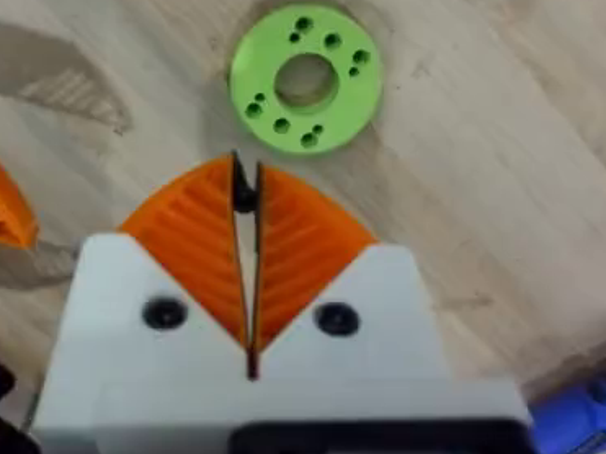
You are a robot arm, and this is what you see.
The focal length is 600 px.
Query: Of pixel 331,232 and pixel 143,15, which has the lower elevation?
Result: pixel 143,15
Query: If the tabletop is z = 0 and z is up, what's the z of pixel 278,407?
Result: approximately 0.298 m
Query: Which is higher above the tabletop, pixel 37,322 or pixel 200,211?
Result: pixel 200,211
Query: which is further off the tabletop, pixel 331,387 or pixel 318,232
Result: pixel 331,387
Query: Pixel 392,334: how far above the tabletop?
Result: approximately 0.284 m
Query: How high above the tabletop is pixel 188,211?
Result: approximately 0.248 m
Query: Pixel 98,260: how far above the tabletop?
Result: approximately 0.267 m
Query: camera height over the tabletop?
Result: approximately 0.358 m
